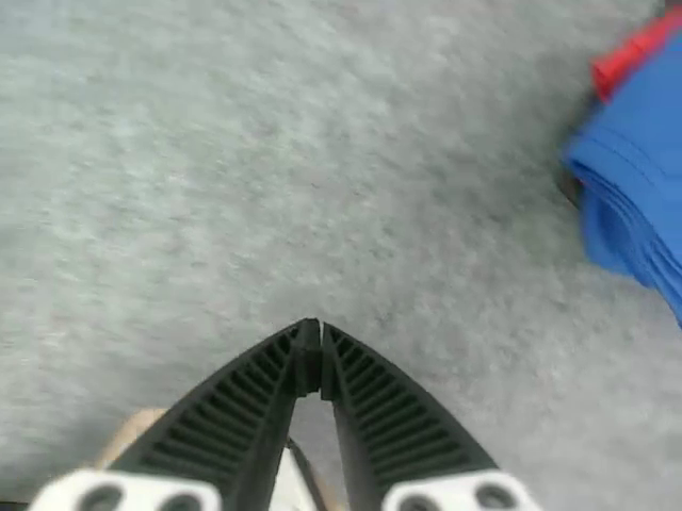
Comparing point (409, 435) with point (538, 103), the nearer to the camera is point (409, 435).
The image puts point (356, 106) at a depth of 23 cm.
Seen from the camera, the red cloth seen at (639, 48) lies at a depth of 22 cm.
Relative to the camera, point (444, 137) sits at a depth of 24 cm.
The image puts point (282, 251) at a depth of 24 cm.
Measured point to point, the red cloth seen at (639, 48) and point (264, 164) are 18 cm apart.
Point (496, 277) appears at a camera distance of 25 cm.
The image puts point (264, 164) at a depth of 23 cm.
